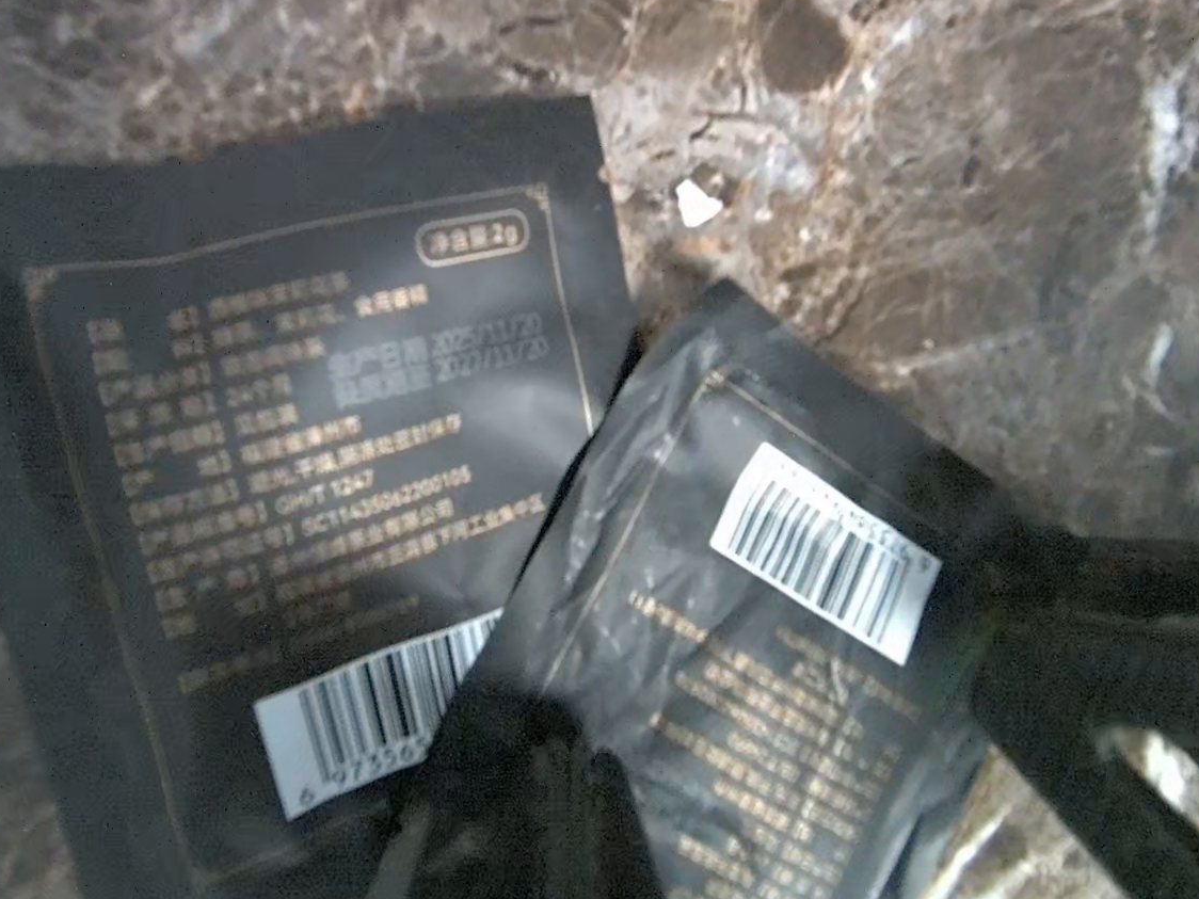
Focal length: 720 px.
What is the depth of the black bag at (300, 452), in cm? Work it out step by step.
True size: about 8.2 cm
Opposite edges: (239, 149), (380, 844)
Size in pixels = sqrt((380 - 239)^2 + (844 - 149)^2) = 709 px
Depth = focal length * true size / size in pixels = 720 * 8.2 / 709 = 8.3 cm
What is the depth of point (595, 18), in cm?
10.0
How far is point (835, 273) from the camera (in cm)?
11.1
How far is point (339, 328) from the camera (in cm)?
9.0
